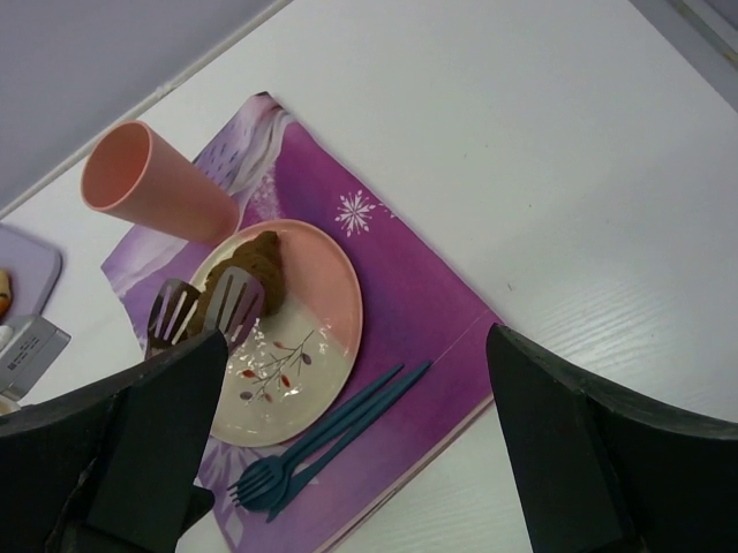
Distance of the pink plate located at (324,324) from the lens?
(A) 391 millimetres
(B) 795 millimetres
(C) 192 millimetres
A
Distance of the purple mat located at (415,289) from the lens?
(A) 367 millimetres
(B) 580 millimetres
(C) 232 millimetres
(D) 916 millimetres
A
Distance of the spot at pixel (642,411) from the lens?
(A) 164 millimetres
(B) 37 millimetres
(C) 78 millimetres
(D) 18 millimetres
C
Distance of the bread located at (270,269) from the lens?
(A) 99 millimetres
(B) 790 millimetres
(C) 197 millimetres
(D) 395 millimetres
D
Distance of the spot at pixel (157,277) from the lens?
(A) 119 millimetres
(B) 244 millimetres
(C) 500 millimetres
C
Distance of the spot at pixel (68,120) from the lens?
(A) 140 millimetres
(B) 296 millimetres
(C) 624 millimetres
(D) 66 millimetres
C
